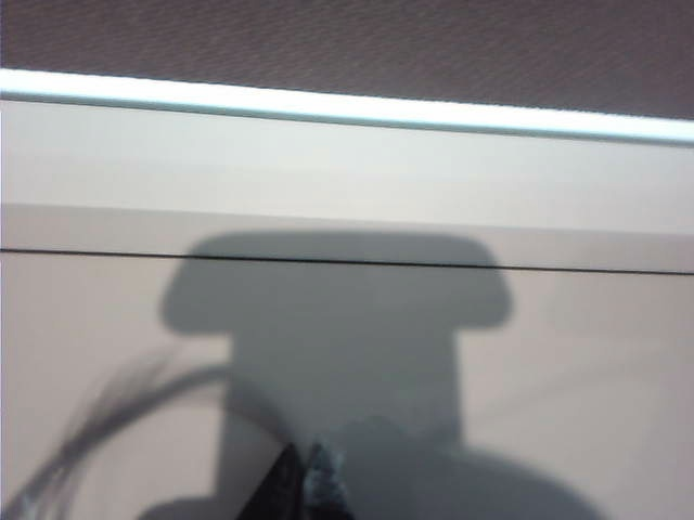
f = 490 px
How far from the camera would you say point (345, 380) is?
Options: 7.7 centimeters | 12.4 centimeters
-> 12.4 centimeters
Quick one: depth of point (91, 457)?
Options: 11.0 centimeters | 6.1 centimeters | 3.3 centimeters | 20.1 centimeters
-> 11.0 centimeters
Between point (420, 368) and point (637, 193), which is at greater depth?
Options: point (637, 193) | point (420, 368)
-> point (637, 193)
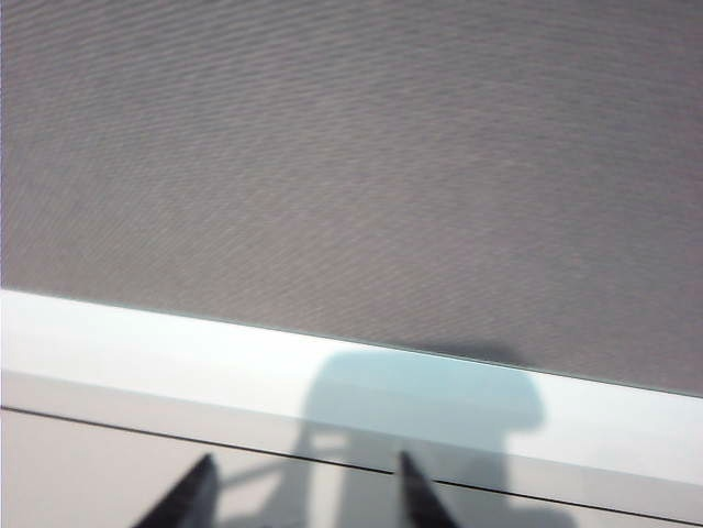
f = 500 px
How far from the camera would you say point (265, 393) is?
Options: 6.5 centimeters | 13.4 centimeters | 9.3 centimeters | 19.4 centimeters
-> 19.4 centimeters
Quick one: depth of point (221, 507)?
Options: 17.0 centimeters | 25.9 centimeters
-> 17.0 centimeters
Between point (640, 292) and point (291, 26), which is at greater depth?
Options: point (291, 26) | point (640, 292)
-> point (640, 292)
